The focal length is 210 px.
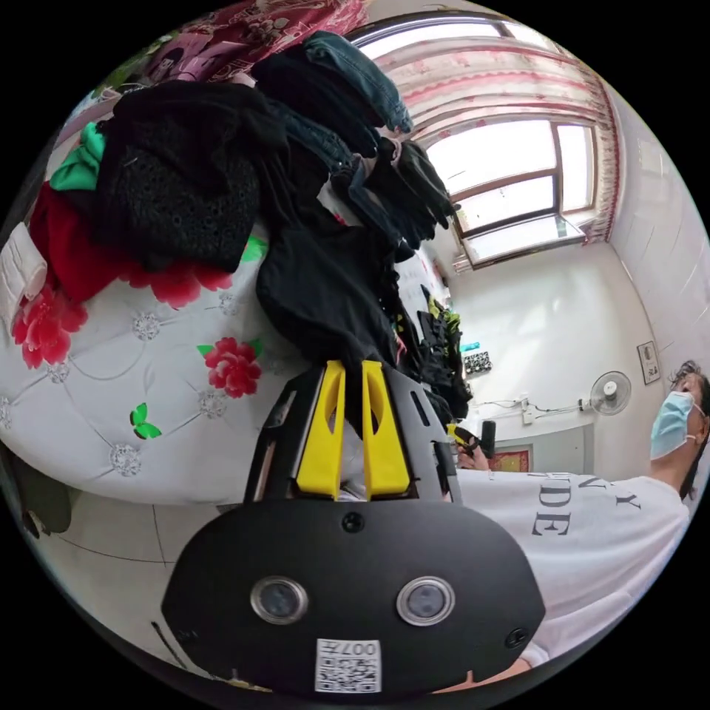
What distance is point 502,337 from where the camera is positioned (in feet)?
7.933

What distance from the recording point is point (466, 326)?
2754mm

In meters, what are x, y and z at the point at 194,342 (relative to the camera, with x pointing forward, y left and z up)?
(0.243, 0.230, 0.026)

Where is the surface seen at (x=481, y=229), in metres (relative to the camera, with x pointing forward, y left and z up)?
(2.346, -1.810, 1.895)

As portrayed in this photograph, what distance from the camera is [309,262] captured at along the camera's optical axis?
44.9 cm

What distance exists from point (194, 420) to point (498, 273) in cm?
357.8

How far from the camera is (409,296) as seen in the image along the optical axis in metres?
1.146

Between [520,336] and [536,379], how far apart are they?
62.1cm

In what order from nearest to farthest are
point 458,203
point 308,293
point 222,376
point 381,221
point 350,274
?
point 222,376, point 308,293, point 350,274, point 381,221, point 458,203

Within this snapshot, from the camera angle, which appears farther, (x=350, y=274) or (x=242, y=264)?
(x=350, y=274)

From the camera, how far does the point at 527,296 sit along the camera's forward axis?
2.233 m

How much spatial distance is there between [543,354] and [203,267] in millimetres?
3201

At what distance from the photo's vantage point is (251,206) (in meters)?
0.274

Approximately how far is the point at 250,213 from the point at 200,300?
0.174 metres

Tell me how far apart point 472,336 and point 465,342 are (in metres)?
0.146

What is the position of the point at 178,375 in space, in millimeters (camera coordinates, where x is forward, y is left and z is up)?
(214, 234, -20)

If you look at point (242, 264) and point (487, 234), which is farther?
point (487, 234)

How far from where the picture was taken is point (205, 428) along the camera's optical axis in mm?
225

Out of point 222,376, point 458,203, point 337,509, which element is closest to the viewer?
point 337,509

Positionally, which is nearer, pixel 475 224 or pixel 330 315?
pixel 330 315

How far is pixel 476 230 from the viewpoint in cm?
238.7

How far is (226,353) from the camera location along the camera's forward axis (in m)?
0.281

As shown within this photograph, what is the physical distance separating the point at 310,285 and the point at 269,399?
266 millimetres
